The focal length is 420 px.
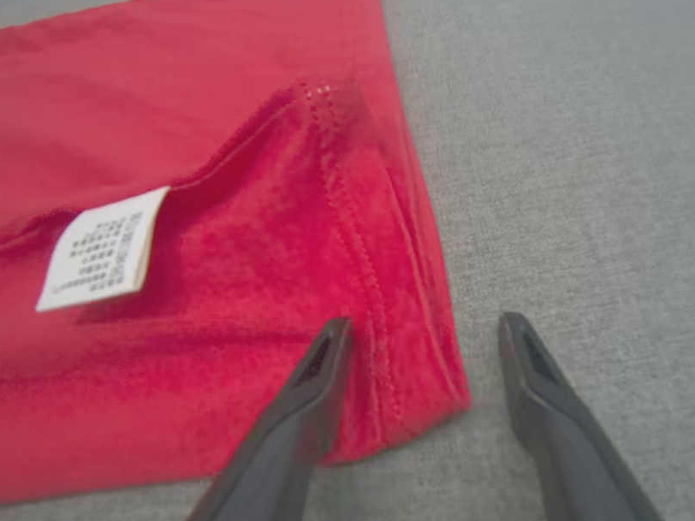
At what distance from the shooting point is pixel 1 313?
12.8 centimetres

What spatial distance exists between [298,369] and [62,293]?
0.181 ft

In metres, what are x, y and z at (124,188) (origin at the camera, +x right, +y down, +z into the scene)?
(-0.065, -0.021, 0.137)

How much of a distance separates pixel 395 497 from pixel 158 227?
3.42 inches

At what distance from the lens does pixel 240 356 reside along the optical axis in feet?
0.349

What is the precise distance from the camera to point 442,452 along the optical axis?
8.2 centimetres

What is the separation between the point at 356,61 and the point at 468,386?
0.128 meters

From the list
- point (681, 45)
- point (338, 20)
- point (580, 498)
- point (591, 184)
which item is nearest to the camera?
point (580, 498)

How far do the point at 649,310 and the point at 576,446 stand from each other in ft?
0.139

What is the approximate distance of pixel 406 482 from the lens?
8.0 centimetres

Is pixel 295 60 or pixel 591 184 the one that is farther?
pixel 295 60

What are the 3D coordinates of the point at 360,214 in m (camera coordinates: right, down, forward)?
(0.004, -0.012, 0.113)

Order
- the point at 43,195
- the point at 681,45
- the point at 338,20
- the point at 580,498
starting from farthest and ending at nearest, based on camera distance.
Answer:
the point at 338,20 → the point at 43,195 → the point at 681,45 → the point at 580,498

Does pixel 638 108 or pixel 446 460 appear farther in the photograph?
pixel 638 108

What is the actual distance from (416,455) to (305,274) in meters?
0.052

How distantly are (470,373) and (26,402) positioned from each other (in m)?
0.111

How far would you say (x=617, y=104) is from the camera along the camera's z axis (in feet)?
0.393

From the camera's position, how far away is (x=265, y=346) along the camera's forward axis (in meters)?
0.106

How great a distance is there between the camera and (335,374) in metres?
0.085

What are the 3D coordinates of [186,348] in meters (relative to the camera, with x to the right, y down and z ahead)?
(-0.039, 0.022, 0.110)

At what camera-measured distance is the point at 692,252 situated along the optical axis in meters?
0.088

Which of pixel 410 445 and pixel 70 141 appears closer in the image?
pixel 410 445

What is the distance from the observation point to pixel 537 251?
0.325 ft
